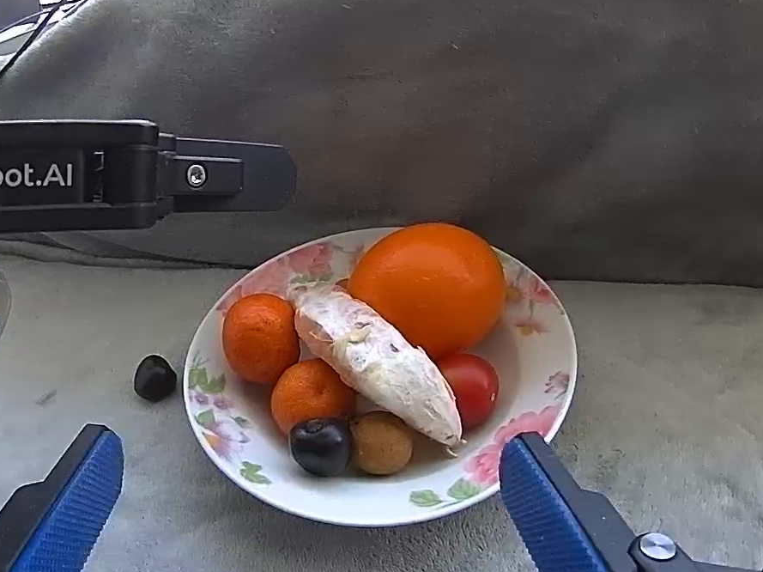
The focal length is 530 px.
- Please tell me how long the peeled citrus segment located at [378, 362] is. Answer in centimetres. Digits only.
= 9.0
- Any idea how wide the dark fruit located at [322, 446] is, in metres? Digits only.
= 0.024
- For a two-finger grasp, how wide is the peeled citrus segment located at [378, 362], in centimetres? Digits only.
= 2.8
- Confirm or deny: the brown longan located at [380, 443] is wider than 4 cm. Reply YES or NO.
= NO
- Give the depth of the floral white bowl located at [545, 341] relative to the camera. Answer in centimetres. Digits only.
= 22.1
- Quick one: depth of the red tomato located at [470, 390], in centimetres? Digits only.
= 20.6
